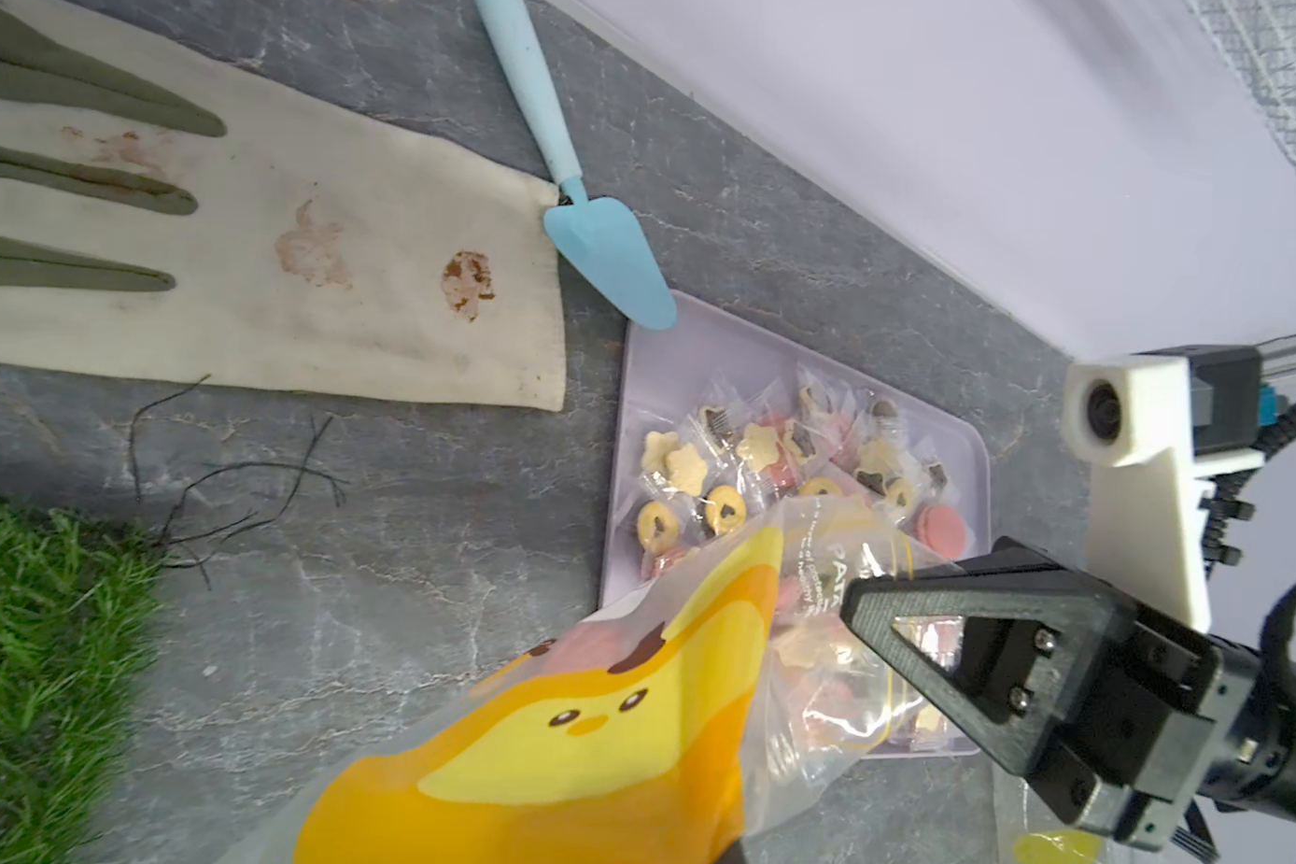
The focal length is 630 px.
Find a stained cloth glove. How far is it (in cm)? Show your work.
Location: (173, 222)
Endpoints: (200, 378), (238, 70)
Apparent size = sqrt((238 - 200)**2 + (378 - 70)**2) = 310 px
Real size ~ 13.3 cm
Depth = focal length * real size / apparent size = 630 * 13.3 / 310 = 27.0 cm
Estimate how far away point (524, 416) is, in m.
0.350
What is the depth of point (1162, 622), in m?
0.201
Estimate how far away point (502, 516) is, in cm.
33.7
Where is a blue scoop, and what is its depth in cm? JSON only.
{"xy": [596, 230], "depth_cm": 38.3}
